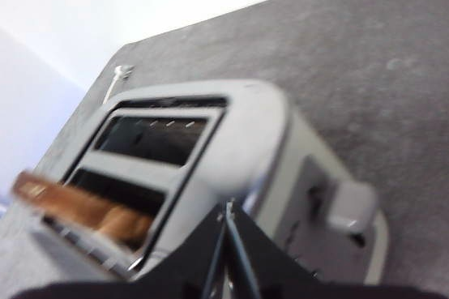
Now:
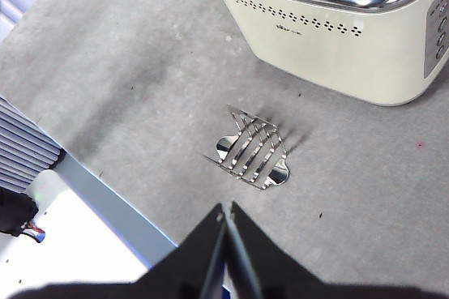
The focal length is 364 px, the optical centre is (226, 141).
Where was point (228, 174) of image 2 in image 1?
out of view
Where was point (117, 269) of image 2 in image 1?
out of view
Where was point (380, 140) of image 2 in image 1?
out of view
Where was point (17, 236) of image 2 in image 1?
out of view
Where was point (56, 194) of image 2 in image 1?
out of view
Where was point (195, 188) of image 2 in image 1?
out of view
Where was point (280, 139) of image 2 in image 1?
out of view
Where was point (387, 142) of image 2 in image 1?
out of view
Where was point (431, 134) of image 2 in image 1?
out of view
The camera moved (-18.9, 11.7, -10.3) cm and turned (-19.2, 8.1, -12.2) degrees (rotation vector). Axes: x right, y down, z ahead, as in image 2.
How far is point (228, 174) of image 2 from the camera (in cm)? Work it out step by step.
Same point in image 1: out of view, so can't triangulate
Estimated depth ≈ 48.4 cm
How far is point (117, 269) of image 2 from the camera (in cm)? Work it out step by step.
Same point in image 1: out of view, so can't triangulate
Estimated depth ≈ 51.0 cm
